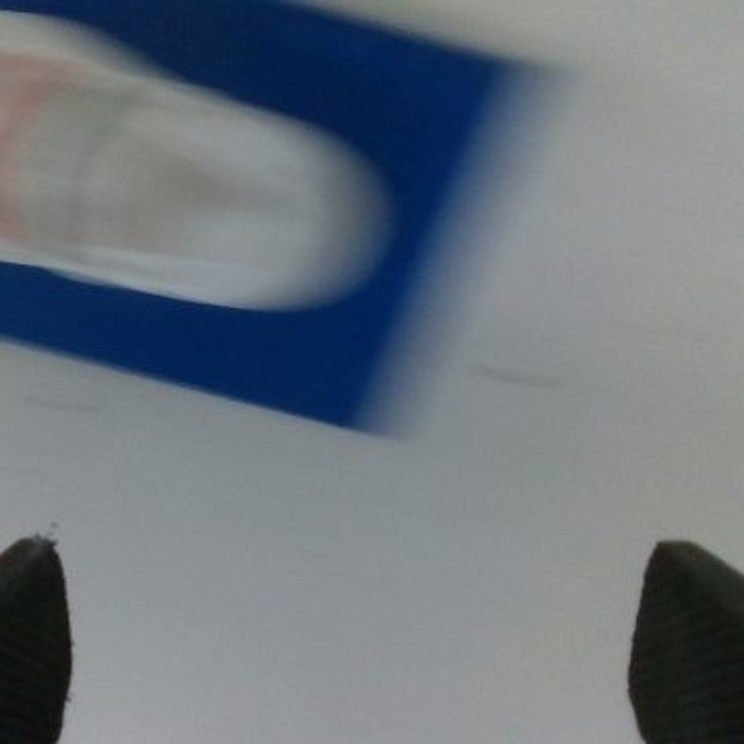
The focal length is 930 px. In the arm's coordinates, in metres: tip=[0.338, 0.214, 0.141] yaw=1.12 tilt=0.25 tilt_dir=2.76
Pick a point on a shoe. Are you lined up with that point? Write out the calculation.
Shoe: pixel (79, 176)
Spot straight below the gripper: (326, 444)
Gap right in the image ≈ -0.063 m
Gap up in the image ≈ 0.071 m
Image right, in the arm's axes = (cos(yaw), sin(yaw)) = (cos(1.12), sin(1.12)) = (0.436, 0.900)
Image up, in the arm's axes = (-sin(yaw), cos(yaw)) = (-0.900, 0.436)
Move = gap right × image right + gap up × image up = -0.063 × (0.436, 0.900) + 0.071 × (-0.900, 0.436) = (-0.091, -0.026) m
Target = tip + move = (0.338, 0.214) + (-0.091, -0.026) = (0.247, 0.188) m
Distance to move = √((-0.091)² + (-0.026)²) = 0.095 m
Lined up (within 0.02 m)? 0.095 ≥ 0.02, so no
